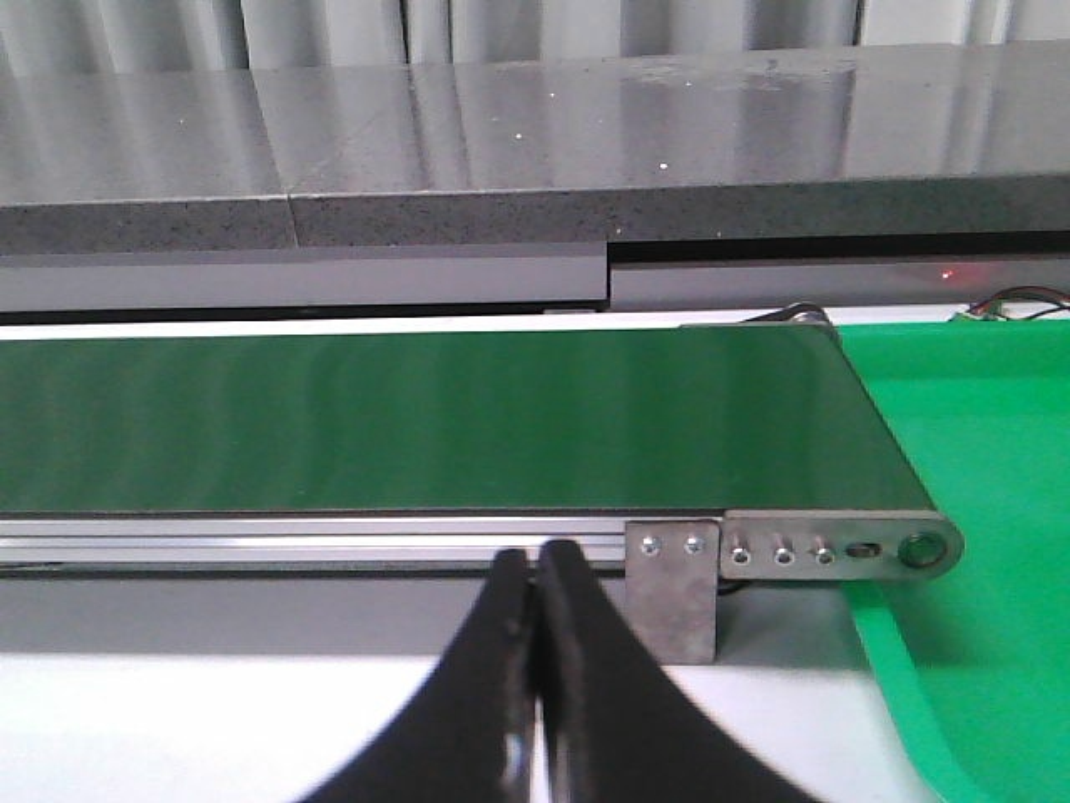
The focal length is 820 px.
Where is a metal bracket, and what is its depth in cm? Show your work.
Location: (671, 556)
Edges: (626, 592), (716, 592)
Size in the image = 716 − 626 = 90 px
True size ≈ 3.3 cm
Depth = focal length × true size ÷ size in the image = 820 × 3.3 ÷ 90 = 30.1 cm
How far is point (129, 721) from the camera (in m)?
0.31
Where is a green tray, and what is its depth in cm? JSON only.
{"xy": [967, 648], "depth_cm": 31.8}
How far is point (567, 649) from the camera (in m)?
0.09
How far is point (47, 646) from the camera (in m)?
0.35
